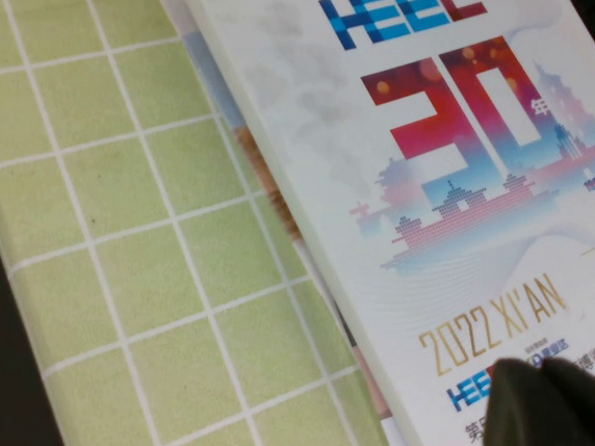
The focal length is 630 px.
* **point [563, 25] vs point [411, 184] nearer:** point [411, 184]
* **farther from camera (point [121, 263] vs point [428, 44]):** point [428, 44]
* **point [39, 255] depth:** 28 cm
* **depth at point [73, 227]:** 29 cm
* **distance camera to point [357, 105]:** 31 cm
* **d(point [73, 227], point [39, 255]):** 2 cm
